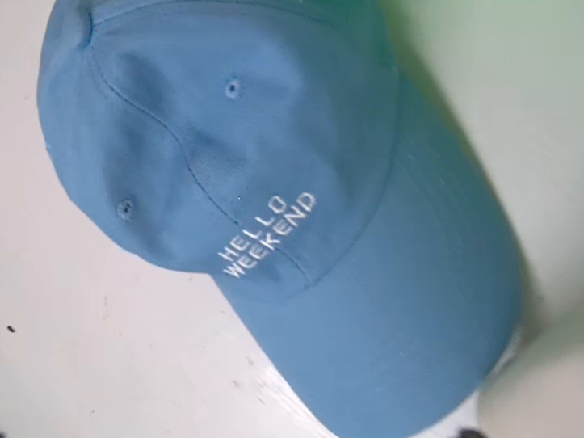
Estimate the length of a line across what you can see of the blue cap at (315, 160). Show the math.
Actual size ≈ 14.7 cm
Edge pixels: (144, 260), (429, 95)
Apparent size = √((429 − 144)² + (260 − 95)²) = 329 px
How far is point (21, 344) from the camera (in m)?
0.425
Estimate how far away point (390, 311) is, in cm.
22.6
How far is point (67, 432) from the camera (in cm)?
39.2
